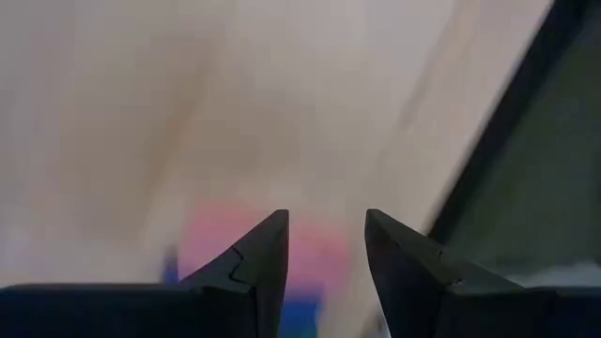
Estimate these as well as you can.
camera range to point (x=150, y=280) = 5.5 inches
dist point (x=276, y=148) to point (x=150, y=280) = 3.3 inches
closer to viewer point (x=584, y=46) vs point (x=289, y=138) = point (x=289, y=138)
